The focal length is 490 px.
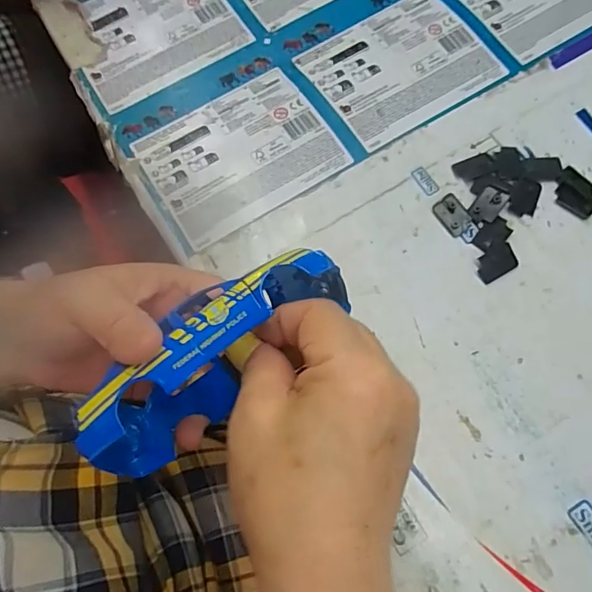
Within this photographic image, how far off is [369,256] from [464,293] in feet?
0.221

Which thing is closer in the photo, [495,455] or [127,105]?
[495,455]

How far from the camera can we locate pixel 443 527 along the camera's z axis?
281 mm

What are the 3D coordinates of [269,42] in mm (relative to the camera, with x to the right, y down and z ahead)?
(-21, -208, 402)

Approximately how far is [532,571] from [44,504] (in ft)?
0.846

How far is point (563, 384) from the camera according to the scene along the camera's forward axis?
0.304 metres

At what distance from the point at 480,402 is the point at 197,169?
0.253 meters

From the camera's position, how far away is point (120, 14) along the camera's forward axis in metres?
0.416

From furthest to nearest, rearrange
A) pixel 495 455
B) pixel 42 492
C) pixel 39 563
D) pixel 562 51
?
pixel 562 51, pixel 495 455, pixel 42 492, pixel 39 563

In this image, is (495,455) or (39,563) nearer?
(39,563)

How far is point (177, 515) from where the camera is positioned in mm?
324

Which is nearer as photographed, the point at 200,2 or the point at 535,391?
the point at 535,391

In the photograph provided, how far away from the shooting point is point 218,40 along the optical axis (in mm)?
408

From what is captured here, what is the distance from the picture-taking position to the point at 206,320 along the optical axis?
20.6 centimetres

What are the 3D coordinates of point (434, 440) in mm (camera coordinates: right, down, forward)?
(83, 87, 295)

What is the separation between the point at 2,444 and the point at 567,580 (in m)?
0.297

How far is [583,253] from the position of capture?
333 millimetres

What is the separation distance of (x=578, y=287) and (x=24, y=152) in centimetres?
71.4

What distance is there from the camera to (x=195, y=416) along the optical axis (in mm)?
241

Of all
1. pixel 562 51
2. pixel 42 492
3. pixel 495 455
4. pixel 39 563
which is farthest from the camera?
pixel 562 51

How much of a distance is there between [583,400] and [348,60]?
0.980 ft

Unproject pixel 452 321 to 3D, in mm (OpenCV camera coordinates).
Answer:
(101, 17, 318)

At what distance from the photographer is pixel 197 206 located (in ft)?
1.158
